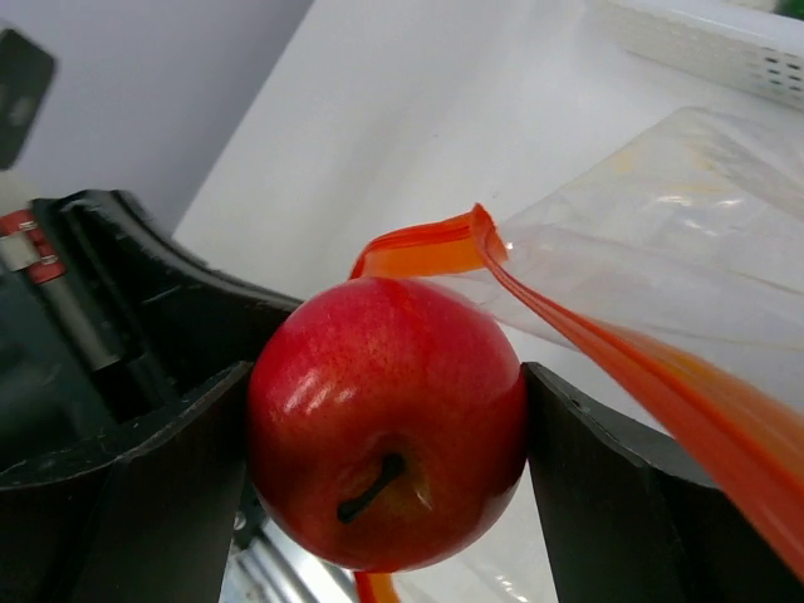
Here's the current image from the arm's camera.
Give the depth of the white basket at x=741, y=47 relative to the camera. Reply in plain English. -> The depth is 21.8cm.
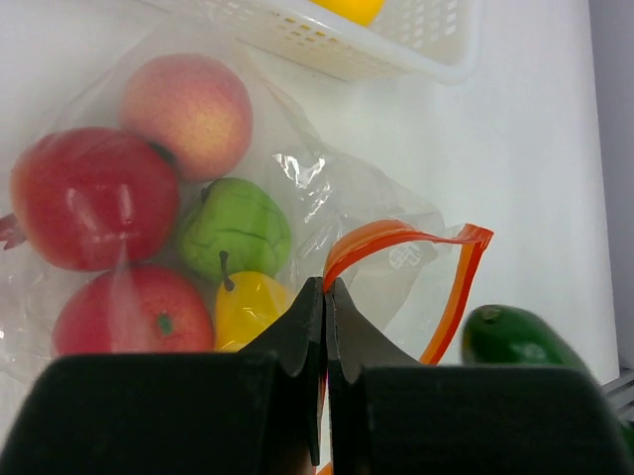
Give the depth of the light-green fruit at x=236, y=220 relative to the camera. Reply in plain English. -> The depth is 22.6cm.
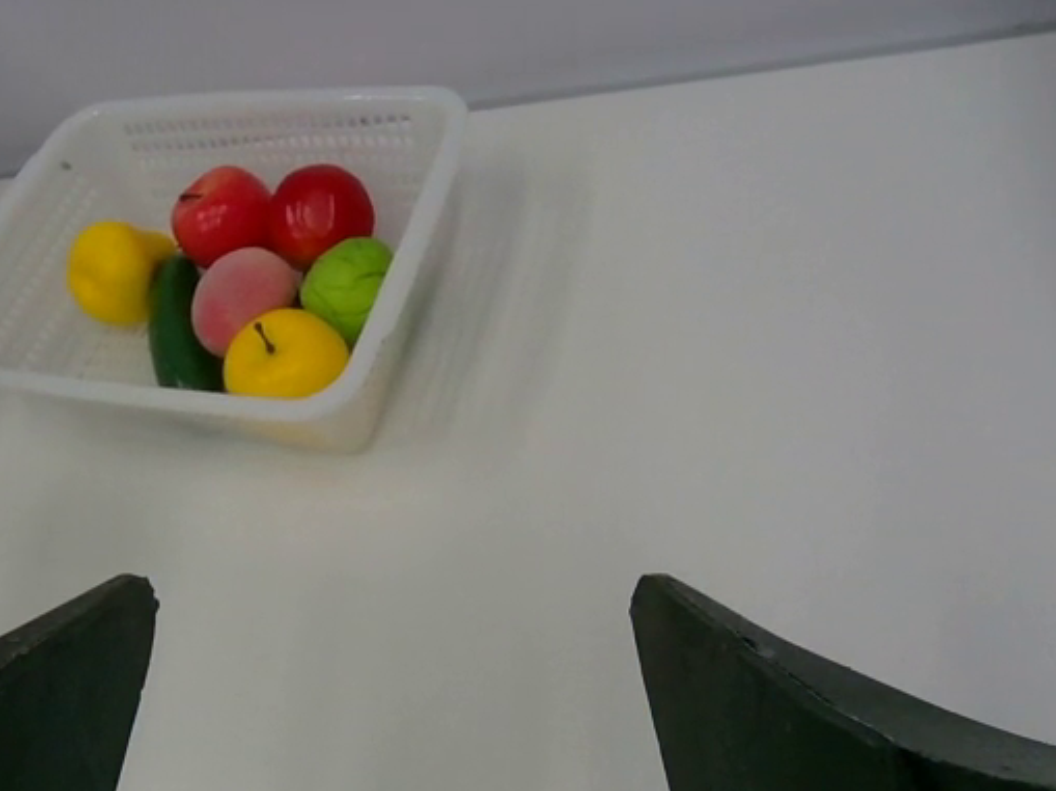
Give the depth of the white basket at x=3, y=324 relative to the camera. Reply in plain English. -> The depth is 59.4cm.
